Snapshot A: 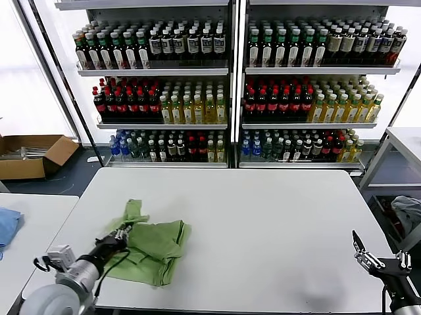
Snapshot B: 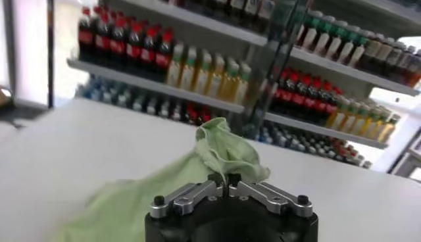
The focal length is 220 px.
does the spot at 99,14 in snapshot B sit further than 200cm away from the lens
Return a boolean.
False
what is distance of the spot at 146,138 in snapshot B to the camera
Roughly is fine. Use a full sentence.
Relative to the camera, the spot at 146,138 in snapshot B sits at a depth of 49cm.
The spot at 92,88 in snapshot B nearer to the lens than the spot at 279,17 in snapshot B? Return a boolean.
False
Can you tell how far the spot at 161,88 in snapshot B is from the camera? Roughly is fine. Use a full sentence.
The range from the camera to the spot at 161,88 in snapshot B is 109cm.
